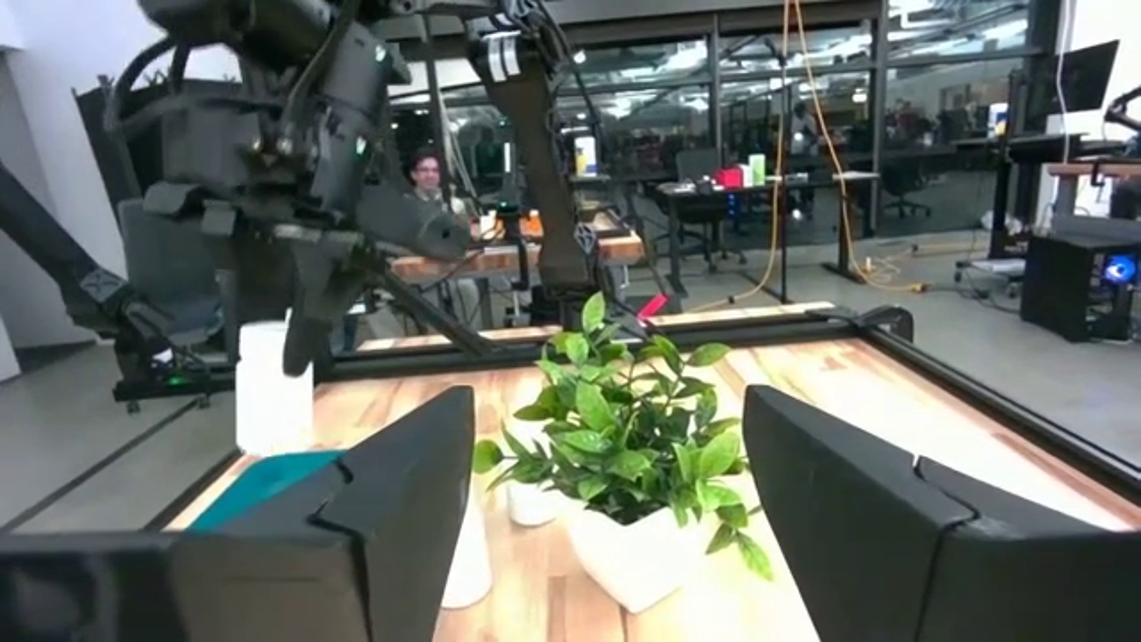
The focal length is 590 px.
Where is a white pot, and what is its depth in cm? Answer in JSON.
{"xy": [639, 559], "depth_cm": 31.8}
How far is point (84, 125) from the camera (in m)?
3.479
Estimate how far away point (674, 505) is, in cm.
30.7
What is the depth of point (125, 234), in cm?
301.5
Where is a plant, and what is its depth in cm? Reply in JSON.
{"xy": [639, 453], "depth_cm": 30.5}
